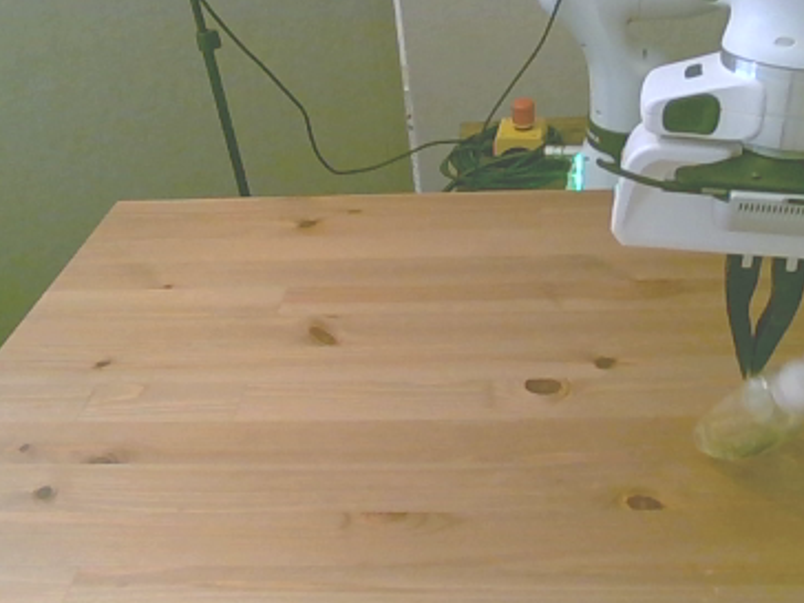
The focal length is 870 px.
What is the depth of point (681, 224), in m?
0.53
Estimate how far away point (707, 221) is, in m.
0.53
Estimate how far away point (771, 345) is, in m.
0.57
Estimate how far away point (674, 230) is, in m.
0.53
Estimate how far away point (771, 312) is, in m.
0.56
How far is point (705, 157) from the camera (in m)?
0.50
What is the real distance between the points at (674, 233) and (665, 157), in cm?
5.1
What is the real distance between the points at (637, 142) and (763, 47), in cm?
8.7
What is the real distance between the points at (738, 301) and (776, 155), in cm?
10.9
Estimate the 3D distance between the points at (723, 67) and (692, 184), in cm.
7.2
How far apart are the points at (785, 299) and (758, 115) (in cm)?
13.7
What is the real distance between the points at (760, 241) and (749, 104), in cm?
9.6
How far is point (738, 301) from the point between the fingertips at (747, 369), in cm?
6.2
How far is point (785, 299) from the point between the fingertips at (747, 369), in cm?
6.6
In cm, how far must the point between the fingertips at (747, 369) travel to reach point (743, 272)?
8.2
